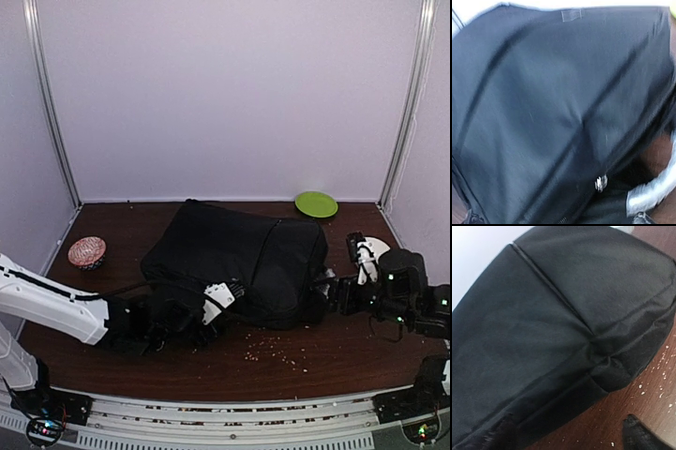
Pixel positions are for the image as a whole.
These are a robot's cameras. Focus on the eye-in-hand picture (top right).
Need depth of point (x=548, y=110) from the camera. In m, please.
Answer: 0.17
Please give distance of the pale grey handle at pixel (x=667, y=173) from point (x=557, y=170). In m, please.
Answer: 0.10
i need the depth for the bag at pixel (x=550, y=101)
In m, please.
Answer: 0.17
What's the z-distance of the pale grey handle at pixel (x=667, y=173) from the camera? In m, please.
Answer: 0.18
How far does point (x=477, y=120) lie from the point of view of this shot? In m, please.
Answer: 0.20
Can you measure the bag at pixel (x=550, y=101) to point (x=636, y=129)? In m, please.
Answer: 0.07
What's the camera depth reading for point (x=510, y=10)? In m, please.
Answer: 0.29
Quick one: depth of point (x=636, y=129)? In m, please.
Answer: 0.16
